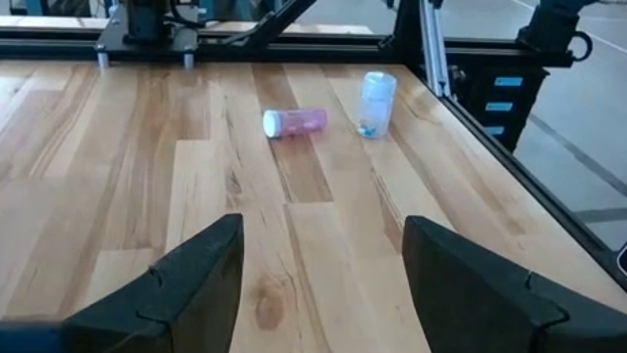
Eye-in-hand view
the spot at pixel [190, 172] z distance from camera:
14.9 in
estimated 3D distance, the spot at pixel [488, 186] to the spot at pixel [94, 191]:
13.4 in
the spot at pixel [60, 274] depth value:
10.8 in
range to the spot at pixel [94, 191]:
13.5 in
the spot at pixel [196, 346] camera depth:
2.6 in
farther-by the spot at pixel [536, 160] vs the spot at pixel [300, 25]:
56.3 in
